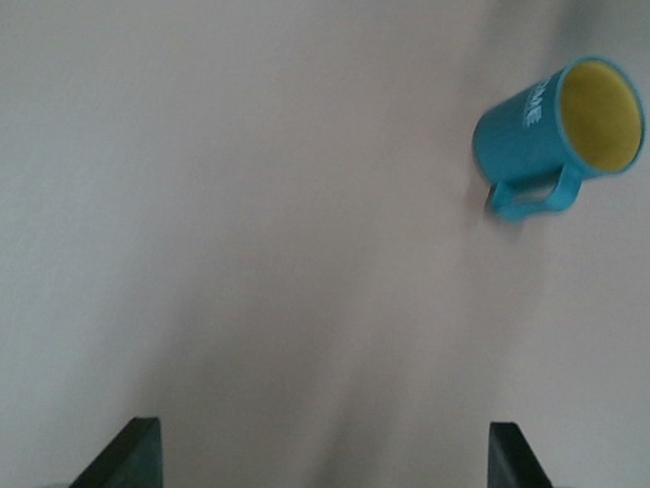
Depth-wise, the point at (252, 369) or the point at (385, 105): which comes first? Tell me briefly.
The closer one is the point at (252, 369).
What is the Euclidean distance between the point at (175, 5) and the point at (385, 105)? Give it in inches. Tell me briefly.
Straight line: 6.1 inches.
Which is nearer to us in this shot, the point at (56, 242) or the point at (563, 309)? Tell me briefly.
The point at (56, 242) is closer to the camera.
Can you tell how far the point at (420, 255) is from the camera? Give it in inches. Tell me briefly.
It's 15.5 inches away.
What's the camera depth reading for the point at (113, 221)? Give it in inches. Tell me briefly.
About 12.8 inches from the camera.
